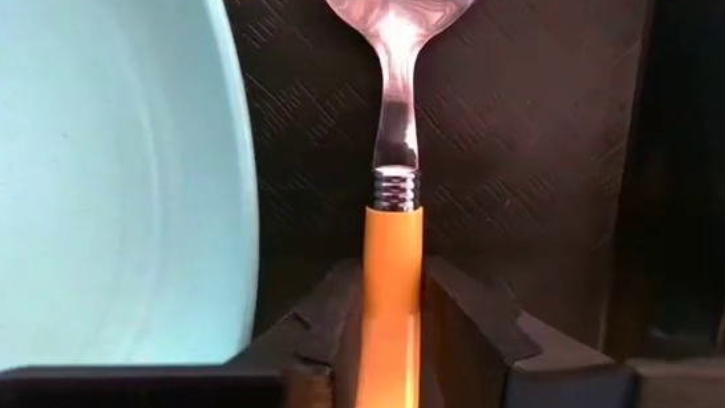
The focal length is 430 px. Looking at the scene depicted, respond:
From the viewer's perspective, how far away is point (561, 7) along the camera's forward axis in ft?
0.33

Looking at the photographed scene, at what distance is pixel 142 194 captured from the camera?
0.10 metres

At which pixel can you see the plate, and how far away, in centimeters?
(80, 160), 10.4 centimeters

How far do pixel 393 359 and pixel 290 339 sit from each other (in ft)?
0.14

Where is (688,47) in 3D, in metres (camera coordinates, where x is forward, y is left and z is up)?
(0.094, -0.071, 0.034)

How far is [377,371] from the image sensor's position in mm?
100

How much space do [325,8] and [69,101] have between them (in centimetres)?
6.5

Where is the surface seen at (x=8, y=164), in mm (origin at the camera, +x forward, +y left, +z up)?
(106, 90, 10)

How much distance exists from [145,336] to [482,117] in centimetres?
10.3

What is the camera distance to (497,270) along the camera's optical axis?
114 millimetres

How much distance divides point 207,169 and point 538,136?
7.9cm

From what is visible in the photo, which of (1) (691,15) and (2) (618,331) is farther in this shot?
(2) (618,331)

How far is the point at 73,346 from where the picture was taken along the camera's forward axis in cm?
11.8

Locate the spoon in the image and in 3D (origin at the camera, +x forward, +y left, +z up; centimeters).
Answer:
(392,213), at (9.7, -0.7, -0.2)

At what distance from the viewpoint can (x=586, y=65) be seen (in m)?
0.10

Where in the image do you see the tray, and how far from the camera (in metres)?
(521, 160), 0.108 metres

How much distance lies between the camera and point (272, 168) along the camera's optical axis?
0.355 ft

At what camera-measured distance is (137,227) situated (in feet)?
0.35
